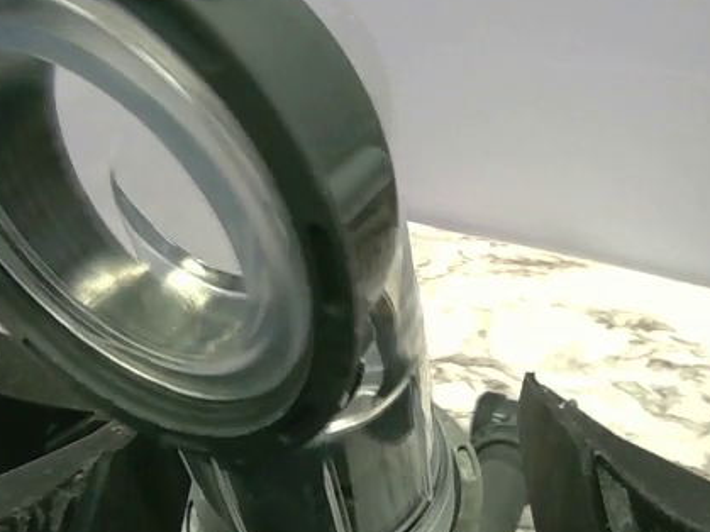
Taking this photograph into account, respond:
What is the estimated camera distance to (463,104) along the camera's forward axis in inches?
31.09

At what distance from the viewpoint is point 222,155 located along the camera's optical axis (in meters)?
0.072

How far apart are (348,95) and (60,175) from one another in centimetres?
4.6

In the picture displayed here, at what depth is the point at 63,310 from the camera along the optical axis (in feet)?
0.310

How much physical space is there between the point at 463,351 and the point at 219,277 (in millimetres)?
647

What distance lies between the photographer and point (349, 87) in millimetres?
81

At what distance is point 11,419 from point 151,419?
9.4 centimetres

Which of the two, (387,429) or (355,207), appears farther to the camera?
(387,429)

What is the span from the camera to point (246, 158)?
0.072 metres

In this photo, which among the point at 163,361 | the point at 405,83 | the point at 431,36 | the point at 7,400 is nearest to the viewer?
the point at 163,361

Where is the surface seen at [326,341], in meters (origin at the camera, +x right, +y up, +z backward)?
(-0.003, -0.009, -0.081)

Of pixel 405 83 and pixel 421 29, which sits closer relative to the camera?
pixel 421 29

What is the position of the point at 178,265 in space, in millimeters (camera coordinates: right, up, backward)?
(-27, 0, -105)

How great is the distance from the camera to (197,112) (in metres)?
0.070

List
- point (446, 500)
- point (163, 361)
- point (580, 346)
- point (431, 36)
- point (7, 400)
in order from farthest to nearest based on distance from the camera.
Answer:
point (431, 36)
point (580, 346)
point (7, 400)
point (446, 500)
point (163, 361)

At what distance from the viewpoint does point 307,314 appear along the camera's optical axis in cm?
8.0

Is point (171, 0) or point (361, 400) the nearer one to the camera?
point (171, 0)

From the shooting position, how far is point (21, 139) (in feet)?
0.301

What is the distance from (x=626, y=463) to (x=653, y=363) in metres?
0.625

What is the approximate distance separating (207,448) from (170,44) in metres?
0.055

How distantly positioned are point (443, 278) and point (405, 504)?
2.357ft

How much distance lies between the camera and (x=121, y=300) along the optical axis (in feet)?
0.324

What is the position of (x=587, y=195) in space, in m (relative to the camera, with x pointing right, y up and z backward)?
(0.267, 0.080, -0.760)
